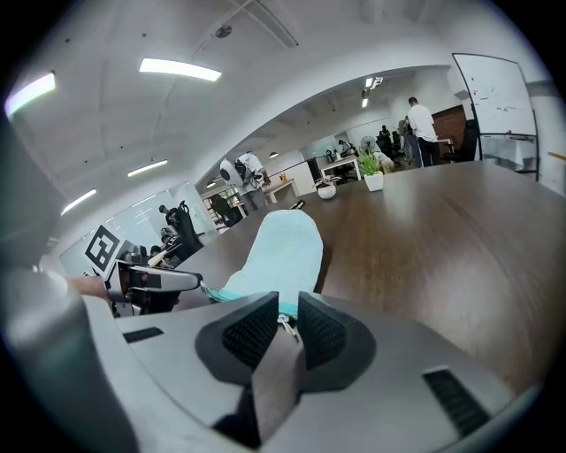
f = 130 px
(1) Tell which is farther away: the spot at <293, 171> or the spot at <393, 149>.
Solution: the spot at <393, 149>
(2) Would the spot at <187, 234> be farther from the viewpoint than the spot at <401, 274>?
Solution: yes
(3) Is the spot at <357, 212> at less than 0.5 feet from the camera?
Solution: no
